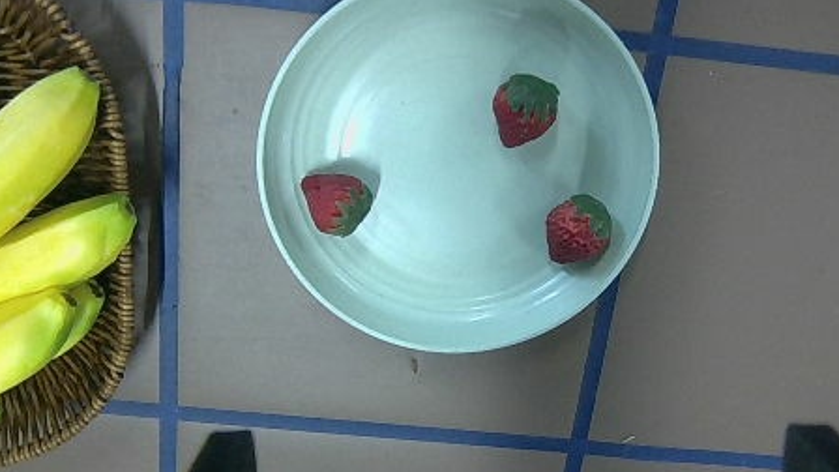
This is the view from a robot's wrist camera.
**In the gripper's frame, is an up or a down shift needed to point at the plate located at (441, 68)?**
up

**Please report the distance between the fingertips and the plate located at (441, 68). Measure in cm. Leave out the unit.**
30.1

